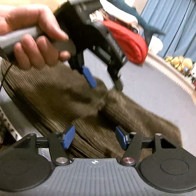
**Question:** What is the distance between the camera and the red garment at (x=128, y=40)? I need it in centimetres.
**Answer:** 87.6

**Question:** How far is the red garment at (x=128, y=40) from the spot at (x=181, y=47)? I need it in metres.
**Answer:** 1.582

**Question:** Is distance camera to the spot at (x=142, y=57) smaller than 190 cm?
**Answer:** Yes.

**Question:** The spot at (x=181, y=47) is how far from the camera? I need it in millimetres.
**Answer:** 1574

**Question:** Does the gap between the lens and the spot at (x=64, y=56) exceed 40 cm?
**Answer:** No.

